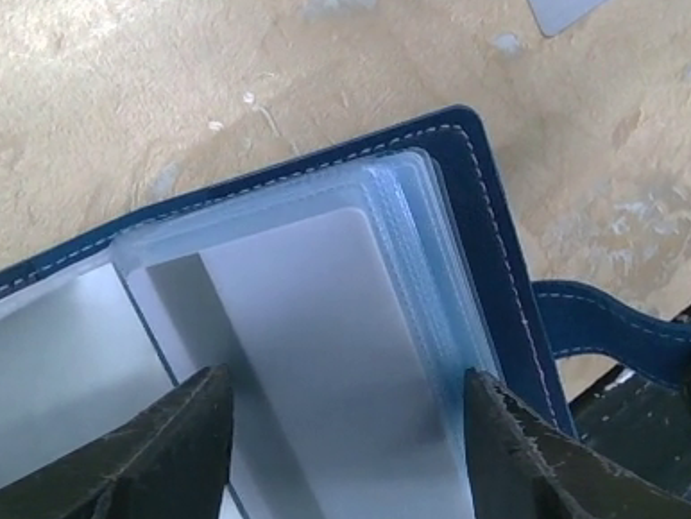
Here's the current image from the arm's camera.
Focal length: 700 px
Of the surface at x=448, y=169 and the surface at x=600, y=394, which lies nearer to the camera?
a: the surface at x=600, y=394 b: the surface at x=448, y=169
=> b
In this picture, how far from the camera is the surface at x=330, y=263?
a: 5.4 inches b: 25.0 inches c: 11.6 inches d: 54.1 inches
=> a
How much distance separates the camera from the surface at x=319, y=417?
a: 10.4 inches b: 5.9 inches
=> b
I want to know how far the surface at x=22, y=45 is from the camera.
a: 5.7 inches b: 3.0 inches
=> a
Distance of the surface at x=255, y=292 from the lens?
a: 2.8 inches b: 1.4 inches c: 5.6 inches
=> c
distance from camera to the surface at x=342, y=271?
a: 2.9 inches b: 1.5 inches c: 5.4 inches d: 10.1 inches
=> c
